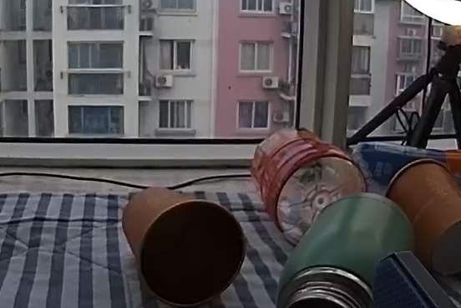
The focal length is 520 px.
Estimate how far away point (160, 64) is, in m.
0.686
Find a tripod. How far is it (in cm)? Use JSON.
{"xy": [441, 75], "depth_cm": 56.4}
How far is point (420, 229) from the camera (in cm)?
35.6
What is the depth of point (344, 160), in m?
0.401
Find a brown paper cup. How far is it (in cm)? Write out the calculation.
Position in the image: (185, 242)
Endpoints: (137, 260), (236, 221)
Size in pixels = √((236 − 137)² + (260 − 221)²) = 106 px
Real size ≈ 7.1 cm
Distance from the camera = focal length × real size ÷ size in pixels = 520 × 7.1 ÷ 106 = 34.8 cm
